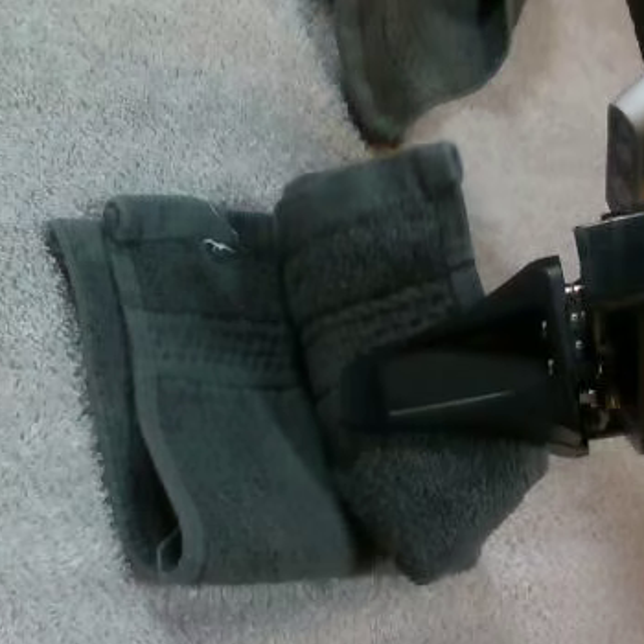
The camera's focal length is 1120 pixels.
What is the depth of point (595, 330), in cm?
30.1
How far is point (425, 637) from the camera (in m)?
0.419
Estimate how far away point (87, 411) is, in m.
0.348
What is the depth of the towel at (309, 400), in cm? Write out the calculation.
Physical size ≈ 13.3 cm
Opposite edges: (267, 215), (348, 572)
Apparent size = √((348 − 267)² + (572 − 215)²) = 366 px
Depth = focal length × physical size / apparent size = 1120 × 13.3 / 366 = 40.7 cm
